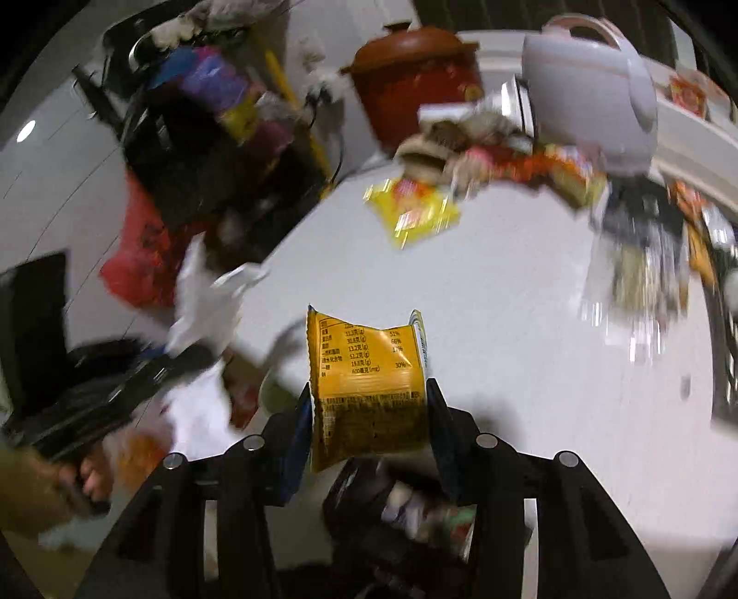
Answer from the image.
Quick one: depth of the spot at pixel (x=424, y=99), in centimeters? 29.7 centimeters
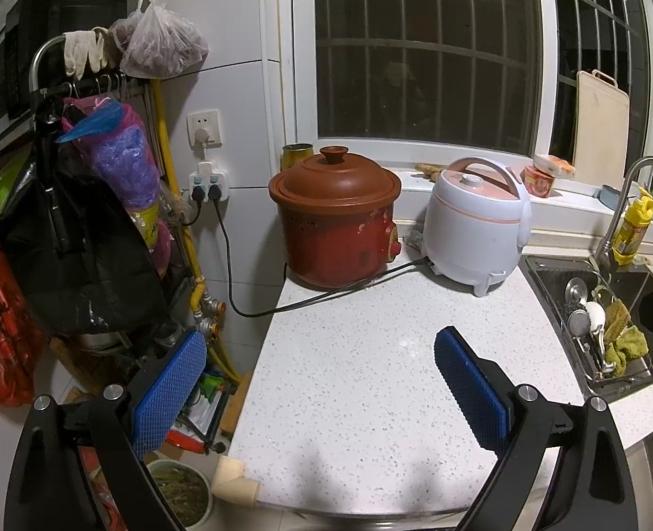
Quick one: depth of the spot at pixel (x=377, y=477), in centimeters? 26.9 centimeters
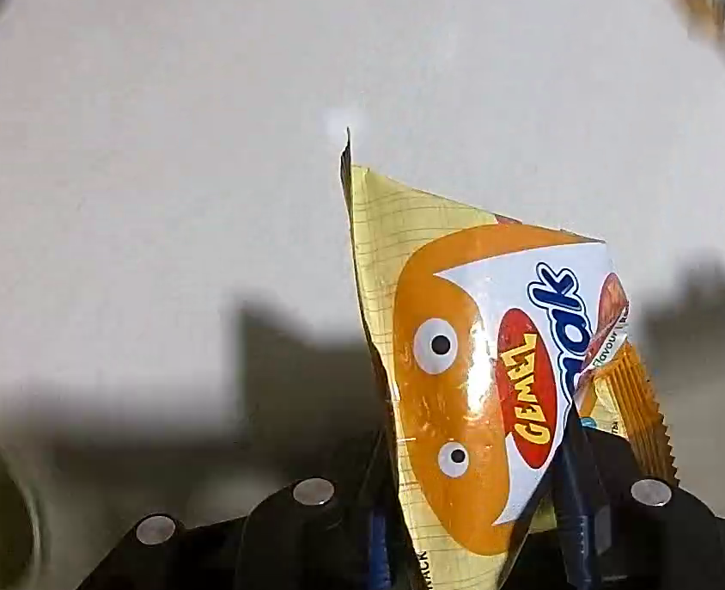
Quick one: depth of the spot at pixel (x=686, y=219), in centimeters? 23.3 centimeters
